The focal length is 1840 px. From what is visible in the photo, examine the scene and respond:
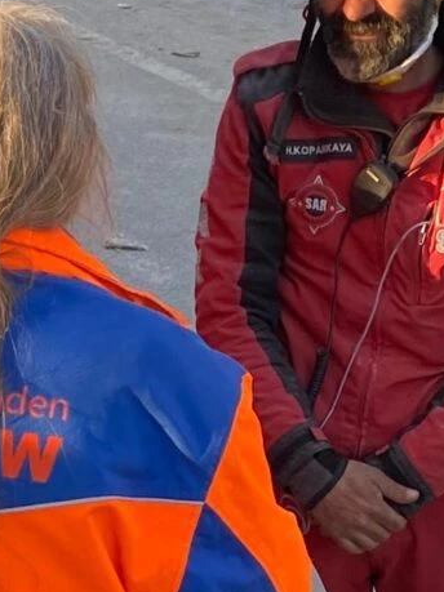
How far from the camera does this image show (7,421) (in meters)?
1.90

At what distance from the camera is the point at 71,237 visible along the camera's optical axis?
2021 mm

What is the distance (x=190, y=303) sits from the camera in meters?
6.55

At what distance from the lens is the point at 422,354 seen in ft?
9.47

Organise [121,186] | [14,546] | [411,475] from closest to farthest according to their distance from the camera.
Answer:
[14,546] < [411,475] < [121,186]

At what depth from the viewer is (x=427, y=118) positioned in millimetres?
2844

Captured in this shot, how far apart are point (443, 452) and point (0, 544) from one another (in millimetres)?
1057

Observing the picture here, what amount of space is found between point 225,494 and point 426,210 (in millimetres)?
993

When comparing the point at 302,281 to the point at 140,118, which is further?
the point at 140,118

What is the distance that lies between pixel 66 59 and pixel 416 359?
107 centimetres

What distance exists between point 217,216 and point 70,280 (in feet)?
3.35

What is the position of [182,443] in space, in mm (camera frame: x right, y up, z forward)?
(-41, -154, 1926)

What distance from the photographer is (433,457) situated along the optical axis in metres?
2.79

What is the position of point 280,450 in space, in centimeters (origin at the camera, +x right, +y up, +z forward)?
(9, -24, 283)

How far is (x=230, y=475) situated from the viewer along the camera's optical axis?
1958 mm

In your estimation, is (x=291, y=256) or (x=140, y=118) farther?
(x=140, y=118)

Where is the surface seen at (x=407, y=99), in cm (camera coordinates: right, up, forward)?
(29, 31, 290)

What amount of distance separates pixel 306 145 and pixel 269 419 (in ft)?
1.42

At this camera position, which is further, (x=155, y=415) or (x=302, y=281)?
(x=302, y=281)

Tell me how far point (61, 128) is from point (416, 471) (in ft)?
3.45

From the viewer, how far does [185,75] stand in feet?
33.5

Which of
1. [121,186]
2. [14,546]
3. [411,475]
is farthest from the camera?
[121,186]

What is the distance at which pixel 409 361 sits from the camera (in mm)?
2884
